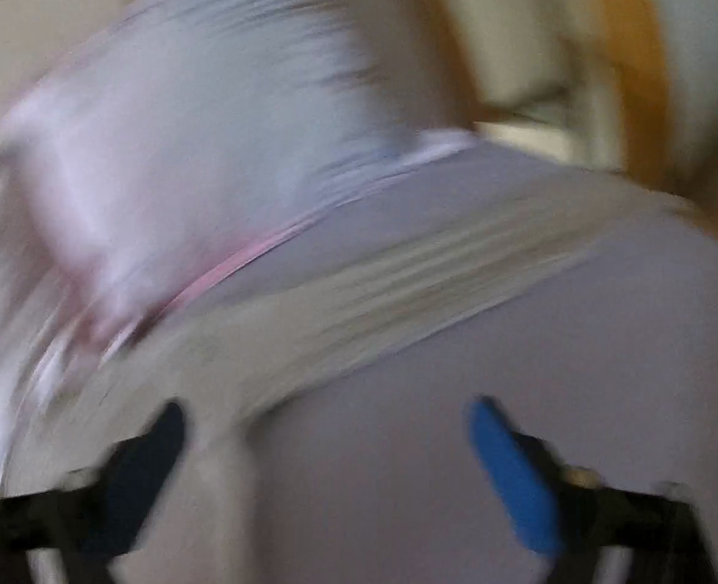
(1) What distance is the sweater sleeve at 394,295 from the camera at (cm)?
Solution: 30.4 centimetres
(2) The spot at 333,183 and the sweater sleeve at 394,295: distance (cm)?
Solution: 17.4 centimetres
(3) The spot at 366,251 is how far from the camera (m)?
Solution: 0.365 metres
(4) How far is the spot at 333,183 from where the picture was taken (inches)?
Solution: 16.2 inches
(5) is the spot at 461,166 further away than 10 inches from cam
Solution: yep
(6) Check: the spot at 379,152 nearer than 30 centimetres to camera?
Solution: nope
